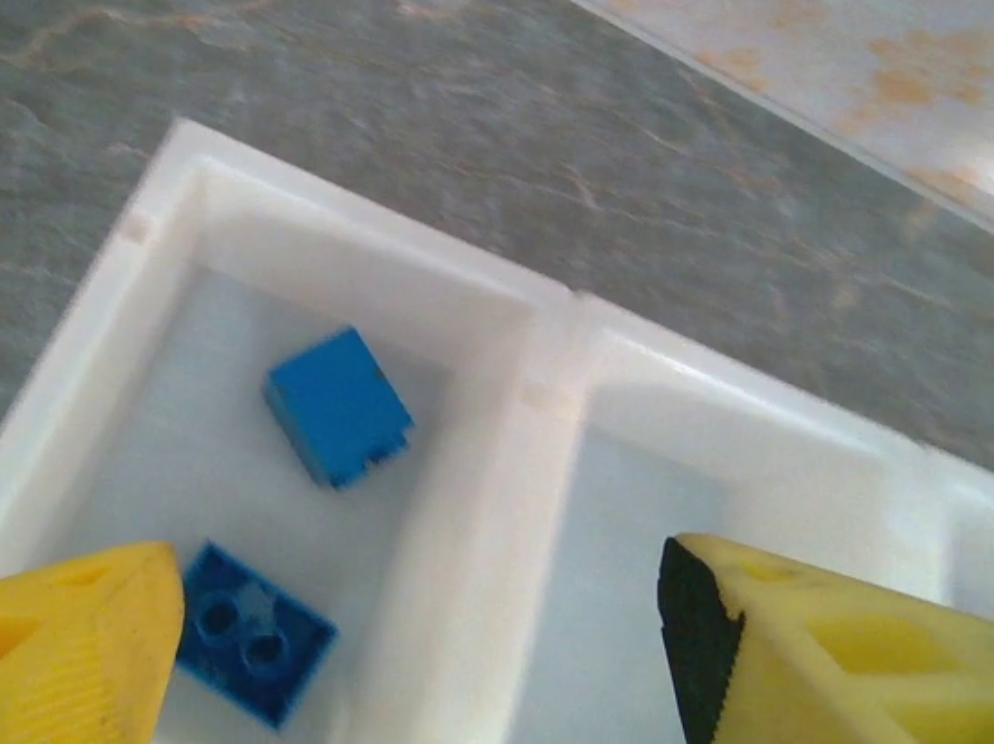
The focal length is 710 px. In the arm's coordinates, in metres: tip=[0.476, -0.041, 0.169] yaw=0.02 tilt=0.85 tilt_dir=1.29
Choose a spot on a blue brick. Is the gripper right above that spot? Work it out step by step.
Blue brick: at (256, 645)
Going straight down, the gripper lands at: (274, 572)
Gap right in the image ≈ -0.006 m
Gap up in the image ≈ -0.020 m
Image right, in the arm's axes = (cos(yaw), sin(yaw)) = (cos(0.02), sin(0.02)) = (1.000, 0.020)
Image up, in the arm's axes = (-sin(yaw), cos(yaw)) = (-0.020, 1.000)
Move = gap right × image right + gap up × image up = -0.006 × (1.000, 0.020) + (-0.020) × (-0.020, 1.000) = (-0.006, -0.020) m
Goal = tip + move = (0.476, -0.041) + (-0.006, -0.020) = (0.470, -0.061) m
Distance to move = √((-0.006)² + (-0.020)²) = 0.021 m
Lined up (within 0.02 m)? 0.021 ≥ 0.02, so no
